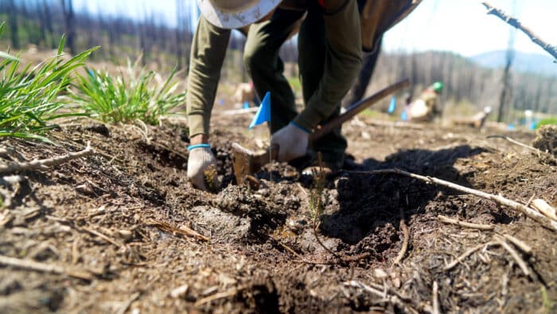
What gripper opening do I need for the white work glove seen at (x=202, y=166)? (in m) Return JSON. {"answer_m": 0.10}
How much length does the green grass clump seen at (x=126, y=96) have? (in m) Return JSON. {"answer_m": 0.49}
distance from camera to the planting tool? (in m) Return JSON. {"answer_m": 1.45}
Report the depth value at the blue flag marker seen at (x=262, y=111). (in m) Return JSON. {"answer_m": 1.38}
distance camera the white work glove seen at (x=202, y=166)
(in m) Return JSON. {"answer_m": 1.33}
